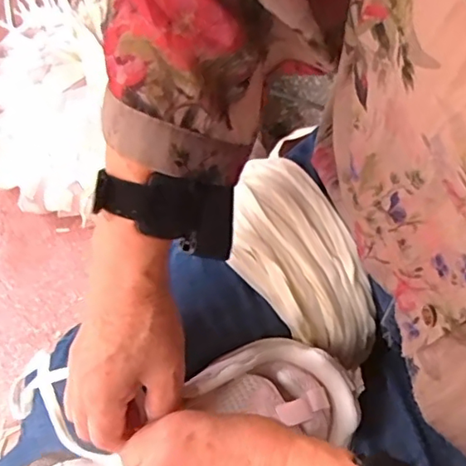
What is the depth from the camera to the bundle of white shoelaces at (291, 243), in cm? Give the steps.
Edge pixels: (234, 188), (373, 345)
Actual span parallel to the image plane ≈ 16.2 cm
Span in the image = sqrt((373 - 234)^2 + (345 - 188)^2) = 210 px
Focal length ≈ 570 px
Depth = focal length * actual span / span in the image = 570 * 16.2 / 210 = 44.0 cm
